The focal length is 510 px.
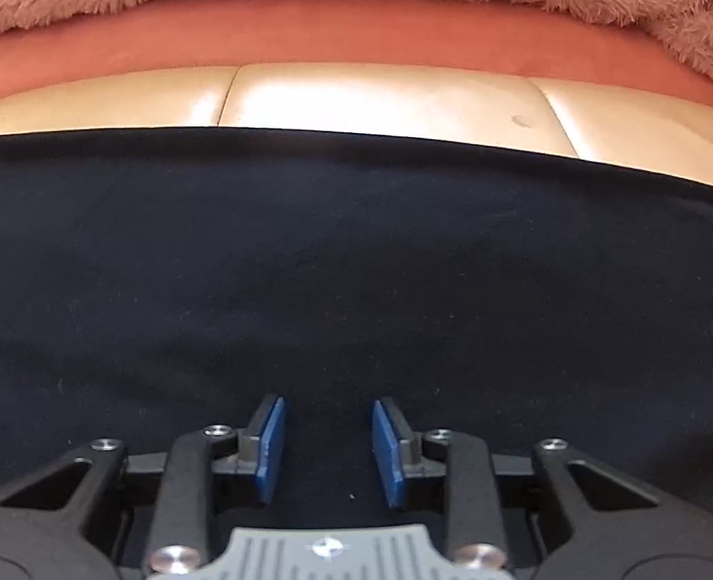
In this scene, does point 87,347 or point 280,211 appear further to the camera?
point 280,211

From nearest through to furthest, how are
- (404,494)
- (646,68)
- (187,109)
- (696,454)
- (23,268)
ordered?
(404,494)
(696,454)
(23,268)
(187,109)
(646,68)

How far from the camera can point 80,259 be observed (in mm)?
179

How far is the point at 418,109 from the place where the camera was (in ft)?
0.862

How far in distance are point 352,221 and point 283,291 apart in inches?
1.54

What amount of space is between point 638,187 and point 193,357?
0.197m

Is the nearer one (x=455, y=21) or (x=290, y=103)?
(x=290, y=103)

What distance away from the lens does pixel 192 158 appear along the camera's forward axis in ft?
0.690

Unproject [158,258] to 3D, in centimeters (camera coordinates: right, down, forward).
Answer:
(-7.3, -1.2, 18.2)

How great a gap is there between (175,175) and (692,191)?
0.778 ft

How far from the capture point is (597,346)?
166 mm

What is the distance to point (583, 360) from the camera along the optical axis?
16.2 centimetres

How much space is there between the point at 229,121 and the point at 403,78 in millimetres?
103

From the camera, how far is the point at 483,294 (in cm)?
17.7

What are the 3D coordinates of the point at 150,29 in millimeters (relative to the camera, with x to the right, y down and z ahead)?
(-140, -180, 307)

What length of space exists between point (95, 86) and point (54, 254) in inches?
6.44

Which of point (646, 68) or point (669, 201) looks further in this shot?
point (646, 68)

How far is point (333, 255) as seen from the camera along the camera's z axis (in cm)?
18.5

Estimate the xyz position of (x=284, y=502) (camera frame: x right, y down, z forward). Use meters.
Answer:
(-0.019, 0.057, 0.131)

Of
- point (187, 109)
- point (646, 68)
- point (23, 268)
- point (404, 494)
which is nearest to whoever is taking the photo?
point (404, 494)

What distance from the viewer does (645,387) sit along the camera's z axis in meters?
0.156

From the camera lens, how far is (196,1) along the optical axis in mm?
317

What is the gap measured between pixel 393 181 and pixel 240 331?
3.41 inches
